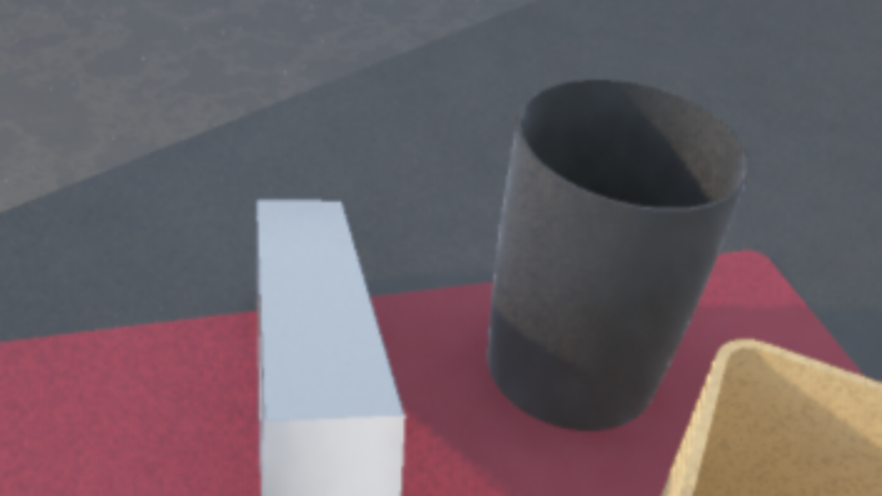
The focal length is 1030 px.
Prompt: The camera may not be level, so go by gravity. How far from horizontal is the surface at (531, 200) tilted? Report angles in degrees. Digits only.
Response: 89

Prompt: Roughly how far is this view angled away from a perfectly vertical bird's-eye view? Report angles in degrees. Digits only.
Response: 51

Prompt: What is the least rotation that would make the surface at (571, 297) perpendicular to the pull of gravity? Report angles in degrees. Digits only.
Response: 88

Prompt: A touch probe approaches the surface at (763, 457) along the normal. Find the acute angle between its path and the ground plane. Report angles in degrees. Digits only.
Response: 0

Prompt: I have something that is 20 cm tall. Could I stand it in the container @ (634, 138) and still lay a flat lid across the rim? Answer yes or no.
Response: no

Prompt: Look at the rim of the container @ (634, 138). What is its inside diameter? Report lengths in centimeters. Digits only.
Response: 10

